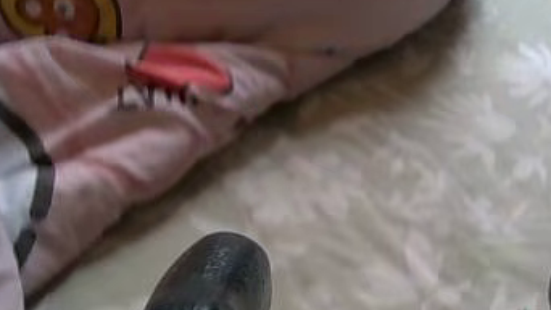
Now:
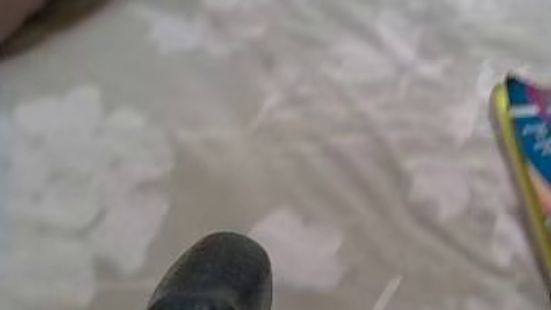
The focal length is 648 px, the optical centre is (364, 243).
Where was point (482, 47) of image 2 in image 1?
[499, 271]
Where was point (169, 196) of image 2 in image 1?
out of view
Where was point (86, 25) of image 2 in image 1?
[153, 236]
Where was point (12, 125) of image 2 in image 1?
out of view
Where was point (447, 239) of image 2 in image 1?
out of view
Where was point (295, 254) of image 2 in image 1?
out of view
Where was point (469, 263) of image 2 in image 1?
out of view
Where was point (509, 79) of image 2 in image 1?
out of view
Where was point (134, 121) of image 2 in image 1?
out of view
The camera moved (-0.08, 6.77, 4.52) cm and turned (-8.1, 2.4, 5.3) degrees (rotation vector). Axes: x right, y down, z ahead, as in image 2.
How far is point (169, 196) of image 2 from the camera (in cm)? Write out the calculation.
Same point in image 1: out of view, so can't triangulate
Depth ≈ 28.5 cm
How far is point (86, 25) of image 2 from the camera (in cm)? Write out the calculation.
Same point in image 1: (153, 236)
Lens distortion: small
With the camera's turn undone = (153, 236) rotated by (8.1, -2.4, -5.3) degrees = (116, 164)
Disparity in y = 164 − 25 = 139 px
Pixels from centre = 164 − 243 = -79 px
Depth = (focal length × move down − pixels from centre × move ahead) ÷ disparity = (648 × 6.77 − (-79) × 4.52) ÷ 139 = (4386.96 − (-357.08)) ÷ 139 = 4744.04 ÷ 139 = 34.1 cm
